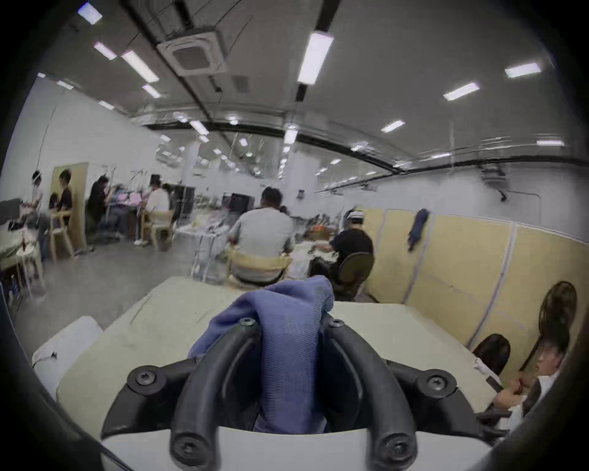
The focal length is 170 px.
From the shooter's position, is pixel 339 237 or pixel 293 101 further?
pixel 293 101

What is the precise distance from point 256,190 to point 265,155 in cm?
152.7

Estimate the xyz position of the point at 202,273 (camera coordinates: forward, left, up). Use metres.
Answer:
(1.921, 1.128, -0.454)

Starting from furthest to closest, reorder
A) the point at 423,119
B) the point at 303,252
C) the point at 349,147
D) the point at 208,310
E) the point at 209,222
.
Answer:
the point at 349,147
the point at 423,119
the point at 303,252
the point at 209,222
the point at 208,310

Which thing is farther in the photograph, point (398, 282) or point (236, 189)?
point (236, 189)

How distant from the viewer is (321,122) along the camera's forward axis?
6.07 m

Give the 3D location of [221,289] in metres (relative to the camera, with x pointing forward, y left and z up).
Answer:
(1.077, 0.489, -0.357)

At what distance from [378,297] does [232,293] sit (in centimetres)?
202.0

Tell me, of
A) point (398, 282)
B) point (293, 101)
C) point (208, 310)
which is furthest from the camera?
point (293, 101)

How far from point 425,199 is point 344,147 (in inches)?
154.63

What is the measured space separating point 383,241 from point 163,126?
27.192 feet

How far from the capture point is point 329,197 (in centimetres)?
709.1

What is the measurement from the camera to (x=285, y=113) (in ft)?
17.41

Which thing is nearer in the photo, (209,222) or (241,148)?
(209,222)

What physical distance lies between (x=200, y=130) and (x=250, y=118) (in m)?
1.93

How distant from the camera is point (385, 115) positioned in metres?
4.75

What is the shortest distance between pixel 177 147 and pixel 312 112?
228.76 inches

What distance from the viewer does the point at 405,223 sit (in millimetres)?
2021

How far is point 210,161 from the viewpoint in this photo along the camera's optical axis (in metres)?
6.27

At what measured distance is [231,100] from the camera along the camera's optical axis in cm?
543.7

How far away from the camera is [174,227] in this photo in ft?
10.87

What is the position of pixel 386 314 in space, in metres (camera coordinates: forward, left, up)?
(1.095, -0.676, -0.580)

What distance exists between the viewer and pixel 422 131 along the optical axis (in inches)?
180.76
